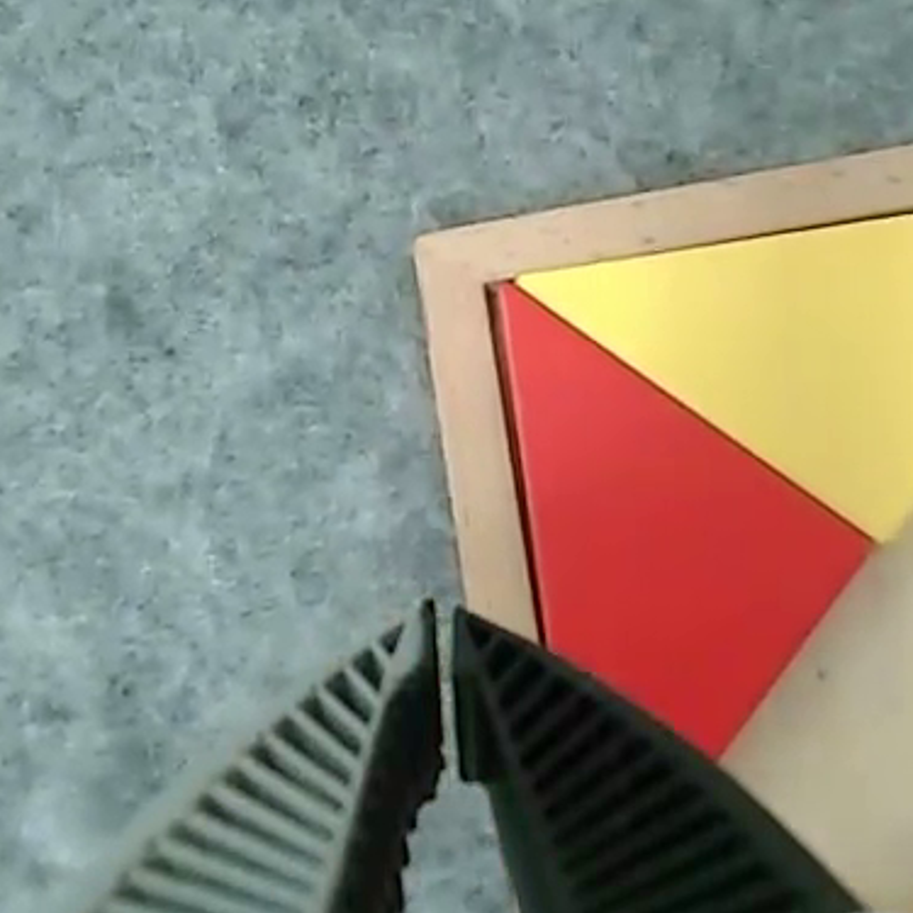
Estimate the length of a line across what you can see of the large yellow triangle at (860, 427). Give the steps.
Real size: about 4.7 cm
Opposite edges: (829, 228), (878, 538)
Size in the image = sqrt((878 - 829)^2 + (538 - 228)^2) = 314 px
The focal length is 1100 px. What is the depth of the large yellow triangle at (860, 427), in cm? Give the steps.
Distance from the camera = focal length * real size / size in the image = 1100 * 4.7 / 314 = 16.5 cm
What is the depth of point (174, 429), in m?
0.178
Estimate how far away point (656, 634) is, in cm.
15.9
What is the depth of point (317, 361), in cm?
17.8
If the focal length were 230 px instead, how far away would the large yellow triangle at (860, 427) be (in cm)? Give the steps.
Distance from the camera = focal length * real size / size in the image = 230 * 4.7 / 314 = 3.4 cm
